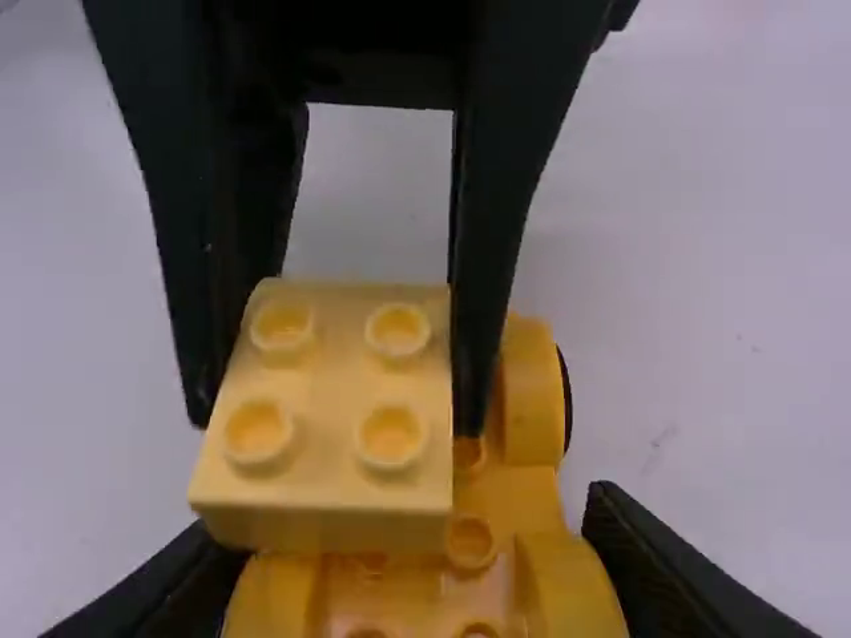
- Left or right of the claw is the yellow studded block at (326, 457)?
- left
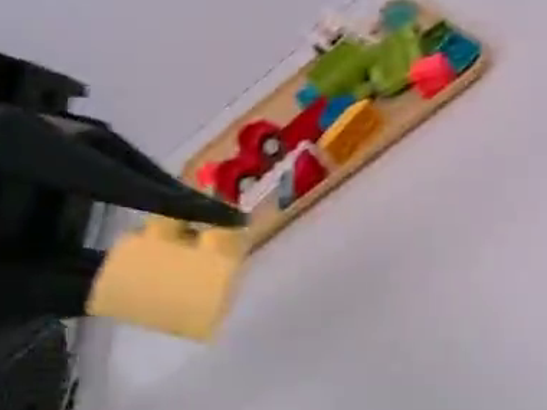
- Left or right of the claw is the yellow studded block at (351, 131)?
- right
